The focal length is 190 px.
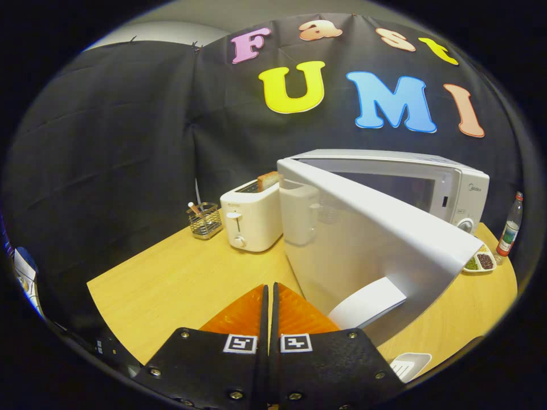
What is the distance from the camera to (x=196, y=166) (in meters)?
0.986

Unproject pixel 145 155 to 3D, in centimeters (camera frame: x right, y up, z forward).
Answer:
(-61.5, 28.1, 72.0)

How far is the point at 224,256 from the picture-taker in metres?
0.458

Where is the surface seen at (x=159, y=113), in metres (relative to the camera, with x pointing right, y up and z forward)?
(-0.578, 0.549, 0.712)

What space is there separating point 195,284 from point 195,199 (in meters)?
0.763

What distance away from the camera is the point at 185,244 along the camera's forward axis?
546mm

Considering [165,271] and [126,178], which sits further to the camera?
[126,178]

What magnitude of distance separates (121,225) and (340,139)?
1.062 metres

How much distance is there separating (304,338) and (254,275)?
331mm

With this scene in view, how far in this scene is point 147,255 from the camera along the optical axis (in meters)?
0.485

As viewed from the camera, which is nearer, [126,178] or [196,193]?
[126,178]

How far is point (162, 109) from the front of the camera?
2.348ft

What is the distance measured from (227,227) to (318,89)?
717 millimetres

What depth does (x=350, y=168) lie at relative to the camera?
0.927 ft

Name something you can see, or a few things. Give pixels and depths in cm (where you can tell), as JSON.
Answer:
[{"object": "white microwave", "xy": [434, 182]}, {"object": "wooden table", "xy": [177, 285], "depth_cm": 34.7}, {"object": "wire holder", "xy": [204, 221]}, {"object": "white slotted utensil", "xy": [411, 365]}, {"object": "bottle", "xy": [509, 230]}, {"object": "white toaster", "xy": [250, 220], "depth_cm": 43.2}]

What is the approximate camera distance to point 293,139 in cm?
76.3

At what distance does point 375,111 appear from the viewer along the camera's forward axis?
1.842 ft
